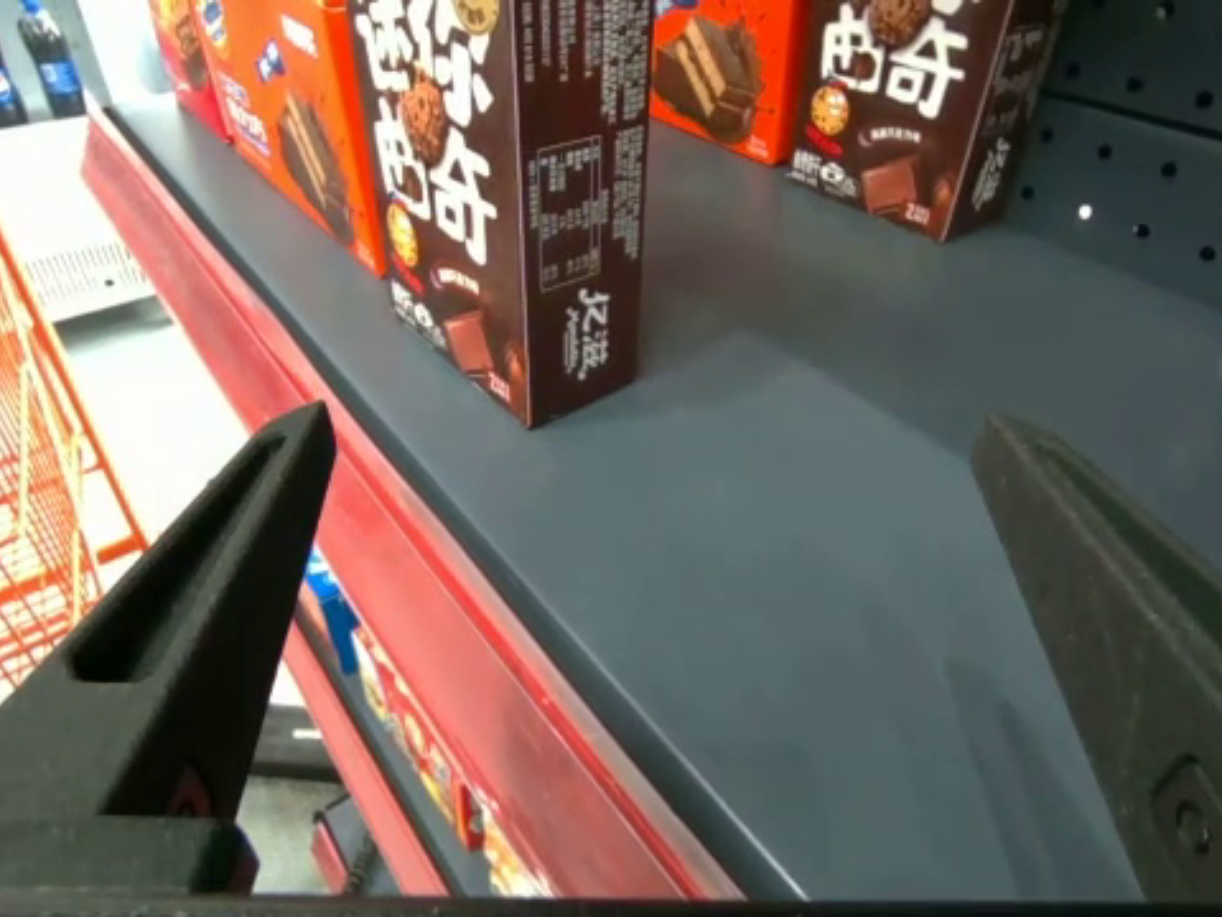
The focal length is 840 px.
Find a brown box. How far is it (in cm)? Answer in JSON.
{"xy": [922, 67], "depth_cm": 36.1}
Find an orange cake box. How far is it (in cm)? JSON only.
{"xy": [278, 39], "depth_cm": 33.4}
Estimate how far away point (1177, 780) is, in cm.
8.0
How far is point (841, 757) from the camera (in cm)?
19.8
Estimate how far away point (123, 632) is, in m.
0.081
